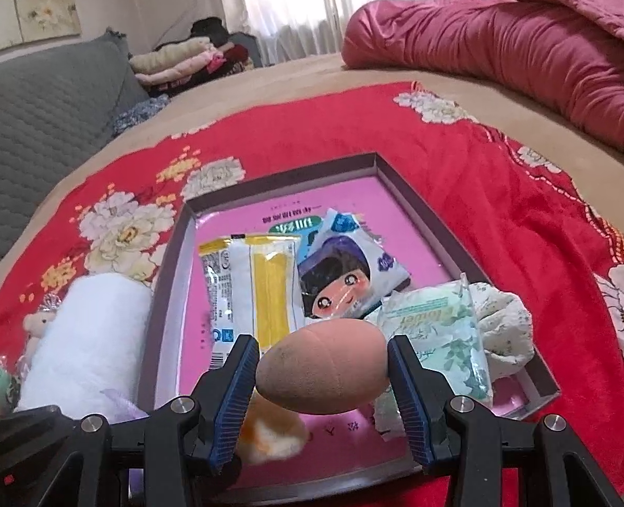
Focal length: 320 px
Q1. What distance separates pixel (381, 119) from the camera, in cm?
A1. Maybe 51.3 centimeters.

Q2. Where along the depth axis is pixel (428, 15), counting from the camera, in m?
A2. Maybe 0.754 meters.

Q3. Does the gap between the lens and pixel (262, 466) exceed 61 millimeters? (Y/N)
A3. Y

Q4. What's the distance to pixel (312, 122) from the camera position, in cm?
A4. 55.5 centimeters or so.

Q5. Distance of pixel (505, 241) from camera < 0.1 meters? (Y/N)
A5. N

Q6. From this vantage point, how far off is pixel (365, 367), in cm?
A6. 11.0 centimeters from the camera.

